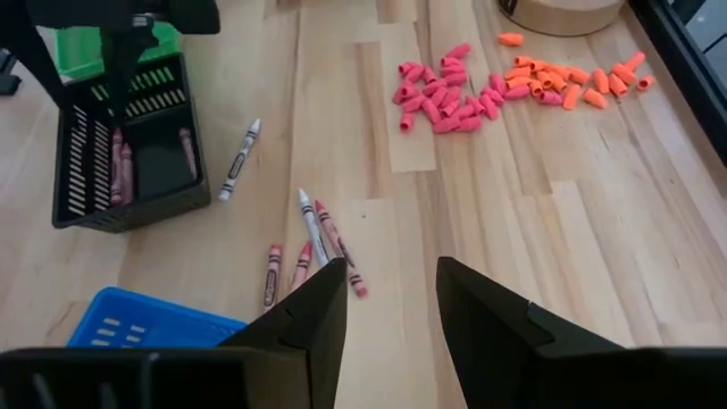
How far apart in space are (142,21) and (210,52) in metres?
0.172

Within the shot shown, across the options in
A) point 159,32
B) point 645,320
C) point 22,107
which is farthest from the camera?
point 22,107

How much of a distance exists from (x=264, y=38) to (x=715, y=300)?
48.9 cm

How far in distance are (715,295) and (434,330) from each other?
8.40 inches

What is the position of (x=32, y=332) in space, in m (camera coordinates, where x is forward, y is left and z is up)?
(0.285, 0.255, -0.097)

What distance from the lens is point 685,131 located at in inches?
13.56

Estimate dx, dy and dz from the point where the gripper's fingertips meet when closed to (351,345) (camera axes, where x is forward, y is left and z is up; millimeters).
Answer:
(161, 17, -83)

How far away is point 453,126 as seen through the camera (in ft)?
1.149

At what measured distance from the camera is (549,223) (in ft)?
1.010

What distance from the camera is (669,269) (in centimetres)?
28.6

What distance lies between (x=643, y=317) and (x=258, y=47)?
44.9 centimetres

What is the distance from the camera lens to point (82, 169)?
31.0cm

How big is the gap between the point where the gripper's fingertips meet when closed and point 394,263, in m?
0.191

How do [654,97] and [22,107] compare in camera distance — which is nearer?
[654,97]

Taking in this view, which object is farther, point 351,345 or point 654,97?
point 654,97

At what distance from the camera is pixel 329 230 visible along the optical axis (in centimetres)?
31.1

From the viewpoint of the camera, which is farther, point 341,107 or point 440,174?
point 341,107

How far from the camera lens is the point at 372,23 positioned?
0.434 meters

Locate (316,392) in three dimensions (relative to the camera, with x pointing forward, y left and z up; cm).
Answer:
(6.3, 0.7, -3.2)

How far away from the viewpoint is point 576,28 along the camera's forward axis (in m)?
0.398

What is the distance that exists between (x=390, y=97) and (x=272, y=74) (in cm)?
13.3

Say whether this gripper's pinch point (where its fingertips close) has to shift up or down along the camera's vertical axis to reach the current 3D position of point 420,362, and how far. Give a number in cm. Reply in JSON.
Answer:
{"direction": "down", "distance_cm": 9.3}

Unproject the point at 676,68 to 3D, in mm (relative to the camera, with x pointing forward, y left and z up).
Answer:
(372, -323, 141)

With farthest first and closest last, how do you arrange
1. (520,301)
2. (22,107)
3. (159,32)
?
(22,107)
(159,32)
(520,301)

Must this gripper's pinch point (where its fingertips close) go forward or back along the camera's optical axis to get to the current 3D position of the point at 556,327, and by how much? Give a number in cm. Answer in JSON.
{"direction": "back", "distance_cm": 4.5}

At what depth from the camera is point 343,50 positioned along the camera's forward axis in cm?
41.5

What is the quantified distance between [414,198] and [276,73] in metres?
0.212
